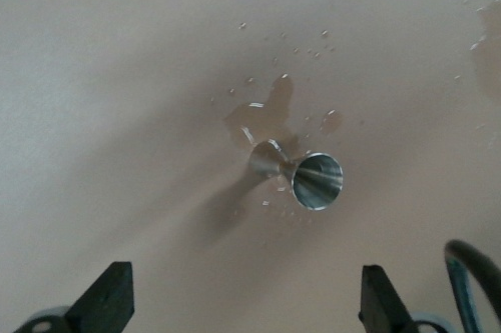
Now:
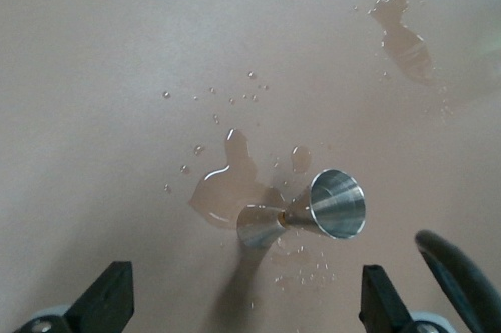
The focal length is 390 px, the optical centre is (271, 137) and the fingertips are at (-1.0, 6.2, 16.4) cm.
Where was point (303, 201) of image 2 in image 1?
[296, 166]
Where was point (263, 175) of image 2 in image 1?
[292, 122]
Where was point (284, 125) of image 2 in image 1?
[331, 88]
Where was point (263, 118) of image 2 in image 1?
[315, 75]
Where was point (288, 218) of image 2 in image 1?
[283, 169]
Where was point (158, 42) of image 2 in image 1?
out of view
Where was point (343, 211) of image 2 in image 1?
[320, 190]
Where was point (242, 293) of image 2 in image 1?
[234, 200]
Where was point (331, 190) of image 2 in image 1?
[323, 167]
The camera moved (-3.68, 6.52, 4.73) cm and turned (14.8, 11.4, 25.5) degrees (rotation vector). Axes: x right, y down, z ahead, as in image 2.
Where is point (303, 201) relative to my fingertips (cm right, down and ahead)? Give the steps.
In image 1: (296, 166)
Lens distortion: small
Without the rotation = (296, 166) rotated by (-14.8, -11.4, -25.5) degrees = (253, 272)
Parallax in y = 272 - 201 = 71 px
Pixels from centre = 272 - 137 = 135 px
Depth = (focal length * move down - pixels from centre * move ahead) / parallax = (390 * 6.52 - 135 * 4.73) / 71 = (2542.8 - 638.55) / 71 = 1904.25 / 71 = 26.8 cm
Right of the camera = (x - centre x) * depth / focal length = (303 - 271) * 26.8 / 390 = 2.2 cm
Down from the camera = (y - centre y) * depth / focal length = (201 - 137) * 26.8 / 390 = 4.4 cm
From the fingertips = (right, down, depth) - fingertips = (2.2, 4.4, 26.8) - (-1.0, 6.2, 16.4) = (3.2, -1.8, 10.4) cm
If I closed now, would that point be between the fingertips? no
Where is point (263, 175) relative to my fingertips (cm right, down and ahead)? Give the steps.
In image 1: (292, 122)
Lens distortion: small
Without the rotation = (292, 122) rotated by (-14.8, -11.4, -25.5) degrees = (230, 231)
Parallax in y = 231 - 175 = 56 px
Pixels from centre = 231 - 137 = 94 px
Depth = (focal length * move down - pixels from centre * move ahead) / parallax = (390 * 6.52 - 94 * 4.73) / 56 = (2542.8 - 444.62) / 56 = 2098.18 / 56 = 37.5 cm
Right of the camera = (x - centre x) * depth / focal length = (263 - 271) * 37.5 / 390 = -0.8 cm
Down from the camera = (y - centre y) * depth / focal length = (175 - 137) * 37.5 / 390 = 3.7 cm
From the fingertips = (right, down, depth) - fingertips = (-0.8, 3.7, 37.5) - (-1.0, 6.2, 16.4) = (0.2, -2.5, 21.1) cm
If I closed now, would that point be between the fingertips? no
